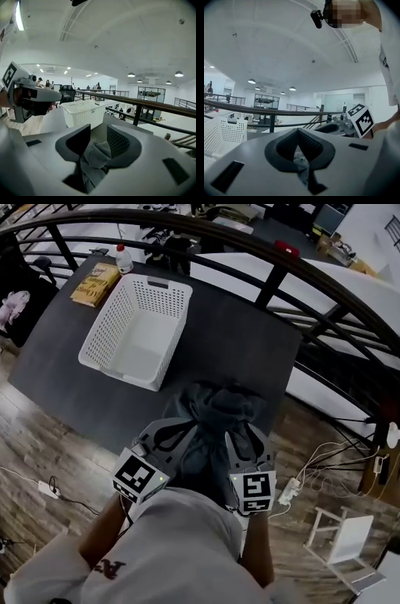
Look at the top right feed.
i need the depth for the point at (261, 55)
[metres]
I'd say 2.209 m.
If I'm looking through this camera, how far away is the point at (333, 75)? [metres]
Around 3.106 m.
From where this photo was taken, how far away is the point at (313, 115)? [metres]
1.090 m from the camera.
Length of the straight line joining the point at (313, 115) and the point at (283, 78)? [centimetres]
It's about 415.6 cm.
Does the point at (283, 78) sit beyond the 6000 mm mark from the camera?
No
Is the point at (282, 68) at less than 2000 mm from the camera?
No
